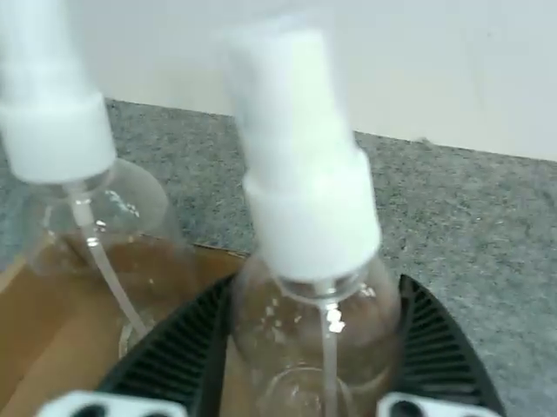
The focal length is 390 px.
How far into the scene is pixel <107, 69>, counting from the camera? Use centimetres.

29.7 centimetres

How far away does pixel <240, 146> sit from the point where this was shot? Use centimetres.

27.3 centimetres

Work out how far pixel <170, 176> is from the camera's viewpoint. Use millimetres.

251 millimetres

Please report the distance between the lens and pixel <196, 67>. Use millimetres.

279 millimetres

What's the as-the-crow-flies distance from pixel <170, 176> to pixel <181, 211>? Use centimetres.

3.2 centimetres

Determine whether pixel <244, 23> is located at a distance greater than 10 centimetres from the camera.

yes

